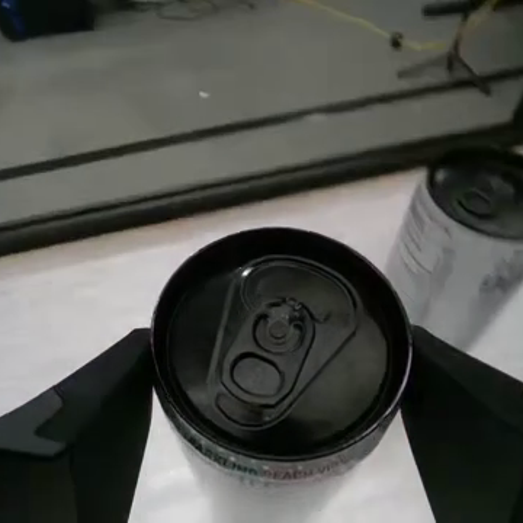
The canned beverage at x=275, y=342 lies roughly 1.2 centimeters from the fingertips.
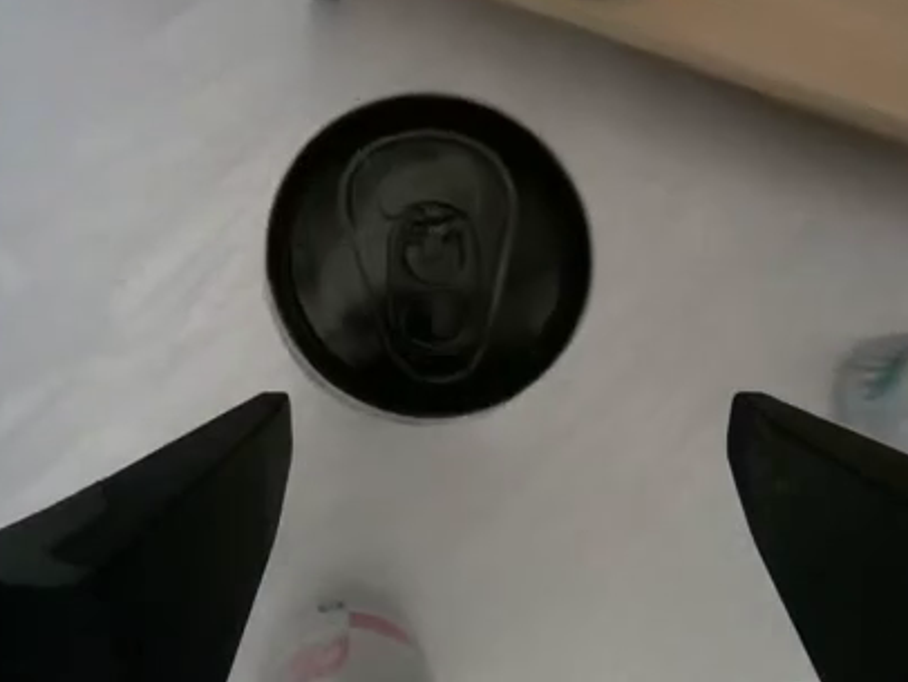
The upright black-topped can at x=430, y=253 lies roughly 2.9 centimeters from the fingertips.
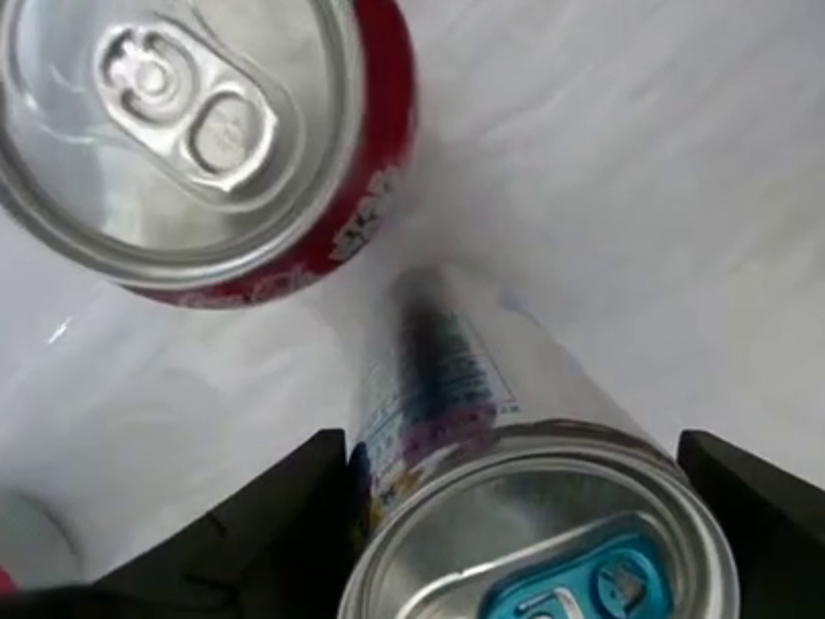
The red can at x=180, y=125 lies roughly 7.1 centimeters from the fingertips.
